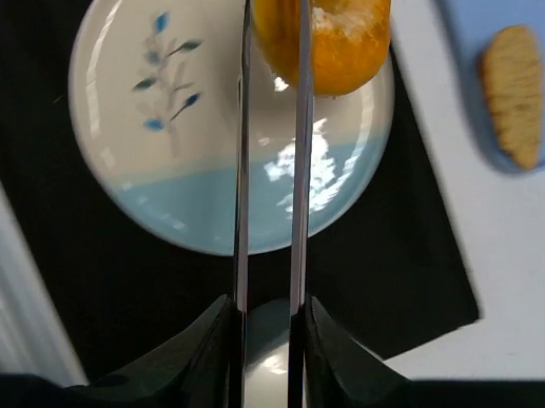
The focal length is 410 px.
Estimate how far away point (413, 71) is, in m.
0.306
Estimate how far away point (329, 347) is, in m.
0.096
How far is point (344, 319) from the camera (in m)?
0.305
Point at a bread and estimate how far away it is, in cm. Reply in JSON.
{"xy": [510, 63], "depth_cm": 28.7}
